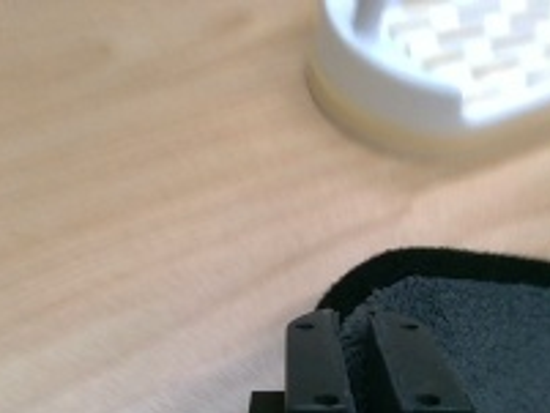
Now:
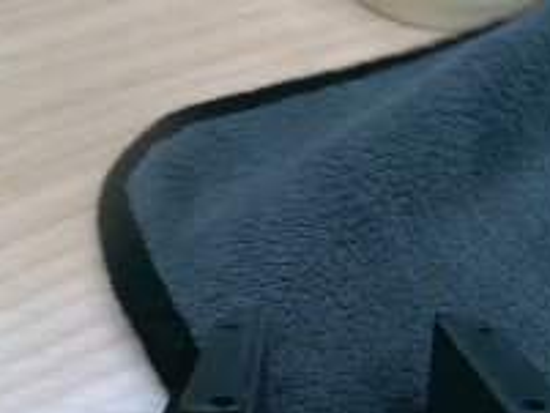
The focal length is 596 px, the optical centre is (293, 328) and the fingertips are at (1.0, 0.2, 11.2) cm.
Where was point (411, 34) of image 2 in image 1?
[387, 164]
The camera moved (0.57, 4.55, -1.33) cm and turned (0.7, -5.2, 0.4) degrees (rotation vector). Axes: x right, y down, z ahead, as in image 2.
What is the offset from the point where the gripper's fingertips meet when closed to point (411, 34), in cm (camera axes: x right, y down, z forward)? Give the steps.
Match in image 1: (387, 164)
Lens distortion: small
Corrected for the turn = (387, 164) rotated by (-0.7, 5.2, -0.4) degrees = (442, 168)
Disparity in y = 168 − 34 = 134 px
Pixels from centre = 168 − 328 = -160 px
Depth = (focal length × move down − pixels from centre × move ahead) / disparity = (596 × 4.55 − (-160) × (-1.33)) / 134 = (2711.8 − 212.8) / 134 = 2499 / 134 = 18.6 cm
Right of the camera = (x − centre x) × depth / focal length = (411 − 293) × 18.6 / 596 = 3.7 cm
Down from the camera = (y − centre y) × depth / focal length = (34 − 328) × 18.6 / 596 = -9.2 cm
From the fingertips = (right, down, depth) − fingertips = (3.7, -9.2, 18.6) − (1.0, 0.2, 11.2) = (2.7, -9.4, 7.4) cm
Between the fingers? no
